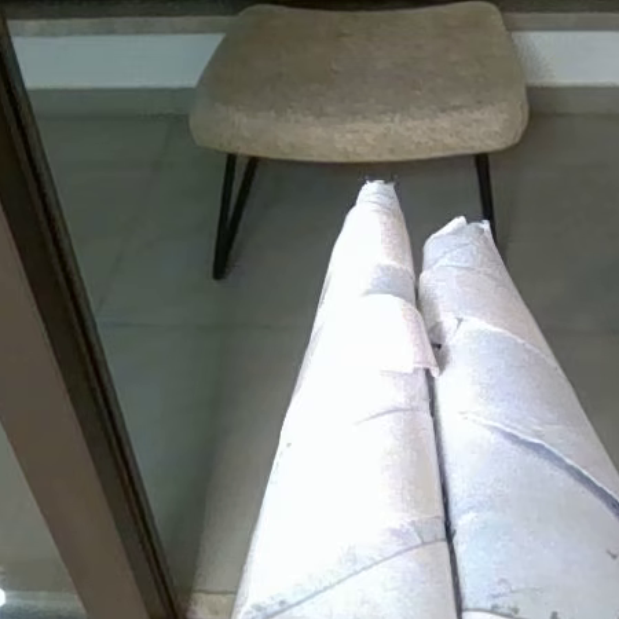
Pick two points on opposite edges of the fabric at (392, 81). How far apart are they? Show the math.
Real size ≈ 58.2 cm
Edge pixels: (199, 86), (523, 79)
Size in the image = sqrt((523 - 199)^2 + (86 - 79)^2) = 324 px
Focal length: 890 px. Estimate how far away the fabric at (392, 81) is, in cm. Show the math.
Distance = focal length * real size / size in the image = 890 * 58.2 / 324 = 159.9 cm
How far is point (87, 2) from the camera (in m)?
2.129
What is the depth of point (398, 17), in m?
1.810
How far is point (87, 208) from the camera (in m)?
1.988
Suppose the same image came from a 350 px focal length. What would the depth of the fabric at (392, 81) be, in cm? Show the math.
Distance = focal length * real size / size in the image = 350 * 58.2 / 324 = 62.9 cm
